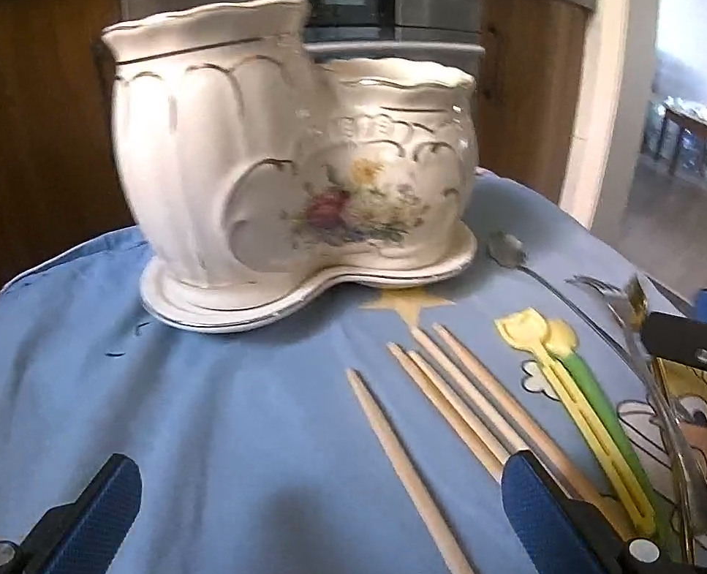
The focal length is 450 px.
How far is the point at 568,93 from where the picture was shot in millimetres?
957

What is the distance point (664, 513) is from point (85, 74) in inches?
23.05

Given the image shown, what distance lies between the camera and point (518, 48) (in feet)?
2.550

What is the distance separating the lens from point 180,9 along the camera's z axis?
1.377 feet

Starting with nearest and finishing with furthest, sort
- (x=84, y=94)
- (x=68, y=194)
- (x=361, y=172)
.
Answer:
(x=361, y=172), (x=84, y=94), (x=68, y=194)

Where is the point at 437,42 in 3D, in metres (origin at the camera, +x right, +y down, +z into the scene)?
(0.144, -0.407, 0.659)

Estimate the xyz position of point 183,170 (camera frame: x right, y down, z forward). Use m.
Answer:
(-0.061, -0.044, 0.153)

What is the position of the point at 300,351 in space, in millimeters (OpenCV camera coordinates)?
(-24, 30, 207)

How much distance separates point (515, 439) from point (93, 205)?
0.505 m

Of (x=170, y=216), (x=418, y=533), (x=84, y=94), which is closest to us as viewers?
(x=418, y=533)

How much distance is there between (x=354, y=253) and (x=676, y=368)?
0.628 ft

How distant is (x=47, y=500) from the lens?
12.5 cm

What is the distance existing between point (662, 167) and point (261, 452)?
3.240m

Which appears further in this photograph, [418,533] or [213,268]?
[213,268]

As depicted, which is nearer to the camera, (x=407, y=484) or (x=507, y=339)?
(x=407, y=484)

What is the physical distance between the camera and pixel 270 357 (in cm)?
20.2

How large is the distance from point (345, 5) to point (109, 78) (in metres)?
0.329

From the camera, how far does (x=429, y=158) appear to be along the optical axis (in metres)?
0.189

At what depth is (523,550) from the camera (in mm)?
127

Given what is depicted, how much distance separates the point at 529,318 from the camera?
0.224m

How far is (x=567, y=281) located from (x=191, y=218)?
0.223 meters

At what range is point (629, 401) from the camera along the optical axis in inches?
7.25

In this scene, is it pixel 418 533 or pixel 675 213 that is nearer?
pixel 418 533
